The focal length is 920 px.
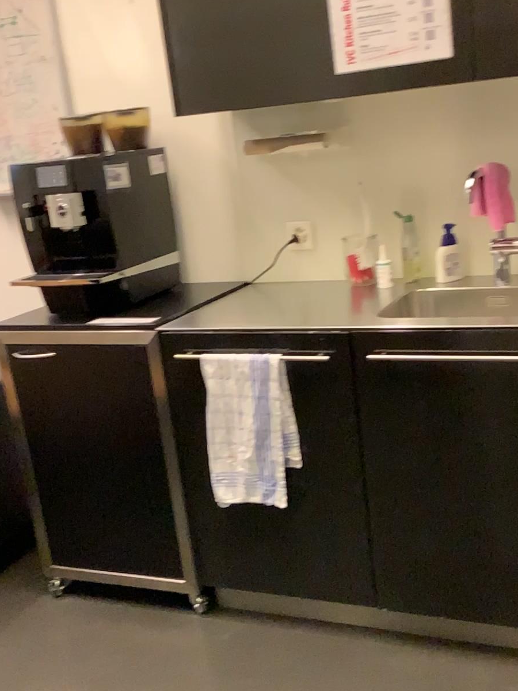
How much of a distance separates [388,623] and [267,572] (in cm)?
37

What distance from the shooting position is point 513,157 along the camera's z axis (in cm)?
257

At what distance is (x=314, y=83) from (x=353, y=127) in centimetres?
38

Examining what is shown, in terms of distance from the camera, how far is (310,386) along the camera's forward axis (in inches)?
92.4

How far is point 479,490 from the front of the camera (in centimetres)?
223

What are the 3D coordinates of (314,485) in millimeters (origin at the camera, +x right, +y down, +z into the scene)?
(149, 373, 2420)

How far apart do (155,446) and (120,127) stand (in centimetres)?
103

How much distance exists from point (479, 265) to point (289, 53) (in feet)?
2.65

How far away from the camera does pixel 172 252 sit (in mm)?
3086

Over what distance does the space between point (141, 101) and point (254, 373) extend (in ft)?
3.80

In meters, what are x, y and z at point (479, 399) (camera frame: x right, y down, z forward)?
(0.53, 0.13, 2.16)

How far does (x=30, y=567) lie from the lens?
3.20m

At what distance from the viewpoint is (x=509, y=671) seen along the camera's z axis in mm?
2261

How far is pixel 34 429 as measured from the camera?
9.28ft

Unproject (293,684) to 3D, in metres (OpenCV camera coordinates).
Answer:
(0.09, 0.87, 2.33)

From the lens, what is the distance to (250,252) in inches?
118

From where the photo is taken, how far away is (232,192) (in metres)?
2.97

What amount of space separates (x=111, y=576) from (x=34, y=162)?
130 centimetres
